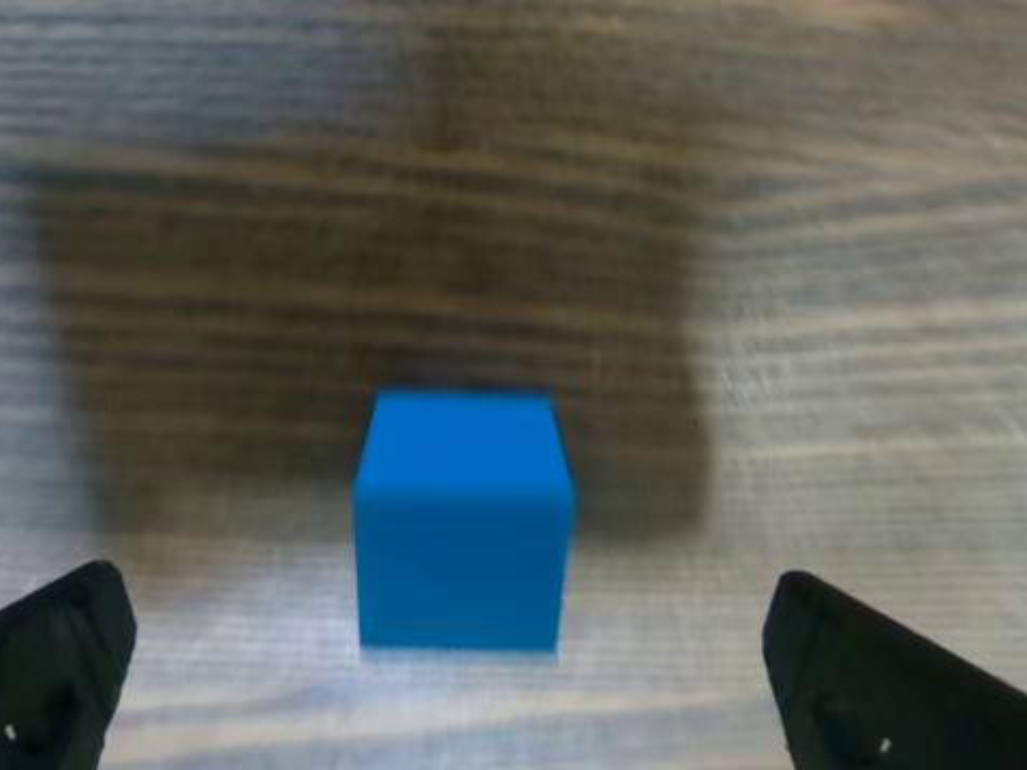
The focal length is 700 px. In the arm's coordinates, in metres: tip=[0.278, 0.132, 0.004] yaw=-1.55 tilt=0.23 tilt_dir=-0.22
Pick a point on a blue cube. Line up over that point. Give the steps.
Blue cube: at (463, 514)
Spot straight below the gripper: (451, 599)
Gap right in the picture ≈ 0.001 m
Gap up in the picture ≈ 0.020 m
Picture right, in the arm's axes = (cos(yaw), sin(yaw)) = (cos(-1.55), sin(-1.55)) = (0.021, -1.000)
Picture up, in the arm's axes = (-sin(yaw), cos(yaw)) = (1.000, 0.021)
Move = gap right × picture right + gap up × picture up = 0.001 × (0.021, -1.000) + 0.020 × (1.000, 0.021) = (0.020, -0.001) m
Target = tip + move = (0.278, 0.132) + (0.020, -0.001) = (0.298, 0.131) m
Length of the move = √(0.020² + (-0.001)²) = 0.02002 m
Already lined up (within 0.02 m)? 0.02002 ≥ 0.02, so no
